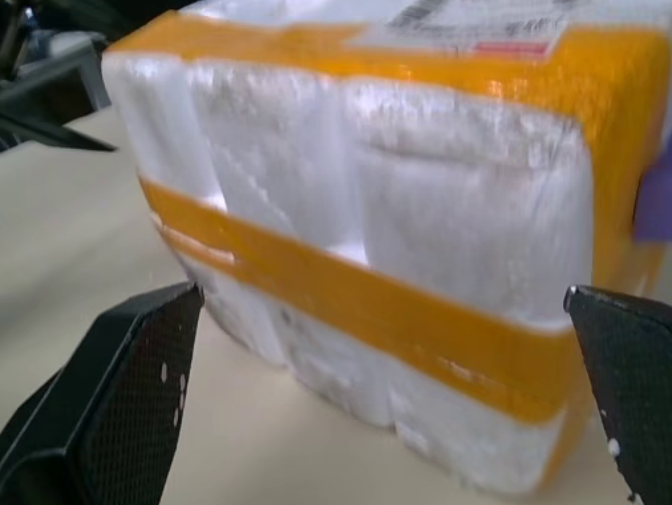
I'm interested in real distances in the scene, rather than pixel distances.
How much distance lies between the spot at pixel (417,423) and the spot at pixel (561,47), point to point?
16.8 cm.
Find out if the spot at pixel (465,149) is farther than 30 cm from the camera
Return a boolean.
False
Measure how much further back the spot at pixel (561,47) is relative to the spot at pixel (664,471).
5.9 cm.
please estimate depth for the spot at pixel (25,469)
5.3 cm.
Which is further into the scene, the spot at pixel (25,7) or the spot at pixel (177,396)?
The spot at pixel (25,7).
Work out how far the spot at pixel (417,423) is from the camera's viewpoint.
24.0 cm.
